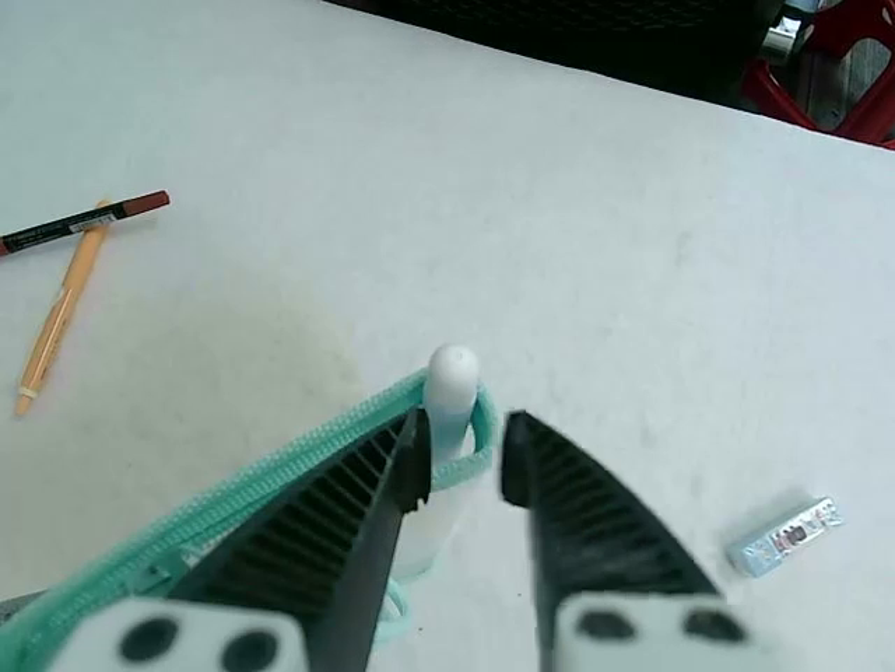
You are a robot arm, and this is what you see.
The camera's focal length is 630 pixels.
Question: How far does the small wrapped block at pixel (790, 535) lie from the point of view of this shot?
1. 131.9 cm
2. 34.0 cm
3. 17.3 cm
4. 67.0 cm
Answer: 2

